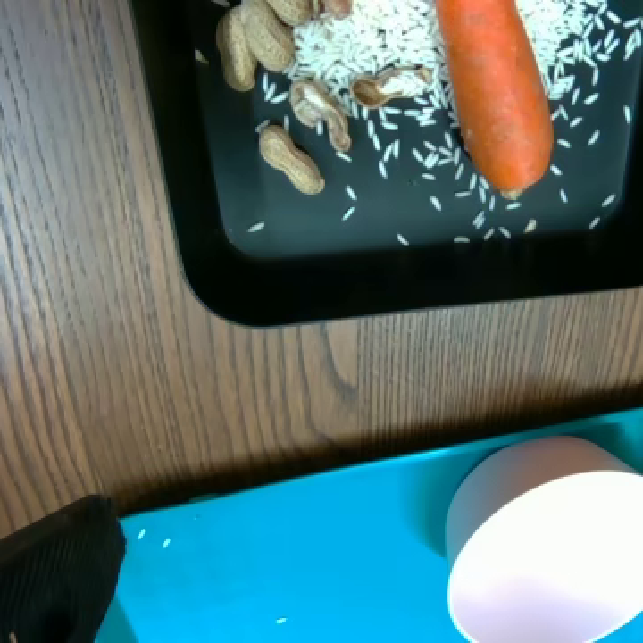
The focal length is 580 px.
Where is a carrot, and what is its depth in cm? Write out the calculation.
Position in the image: (497, 83)
Edges: (456, 101), (542, 82)
Apparent size = √((542 − 456)² + (101 − 82)²) = 88 px
Actual size ≈ 2.9 cm
Distance from the camera = focal length × actual size ÷ apparent size = 580 × 2.9 ÷ 88 = 19.1 cm
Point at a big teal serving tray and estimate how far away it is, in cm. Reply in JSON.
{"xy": [299, 559], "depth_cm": 30.1}
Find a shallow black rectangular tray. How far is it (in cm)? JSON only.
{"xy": [318, 270], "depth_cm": 22.8}
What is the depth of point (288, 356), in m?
0.251
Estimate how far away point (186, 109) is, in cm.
19.0
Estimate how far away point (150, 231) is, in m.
0.216
